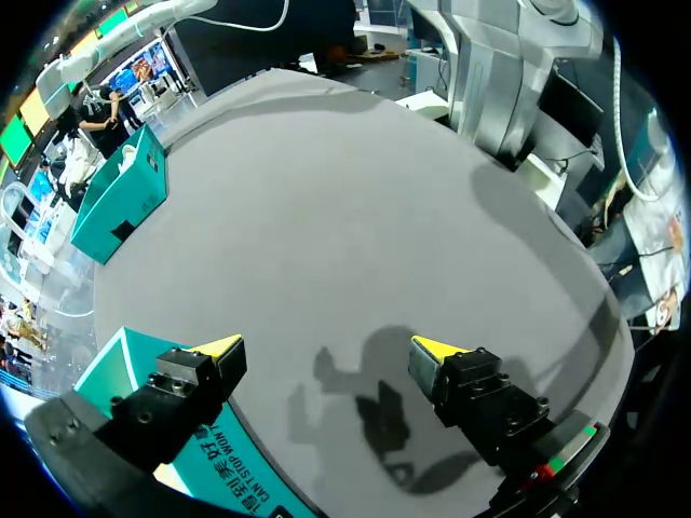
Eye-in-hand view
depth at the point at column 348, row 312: 27 cm.
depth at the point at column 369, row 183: 35 cm.
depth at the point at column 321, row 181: 37 cm.
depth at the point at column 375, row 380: 23 cm.
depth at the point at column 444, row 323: 24 cm.
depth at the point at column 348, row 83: 223 cm.
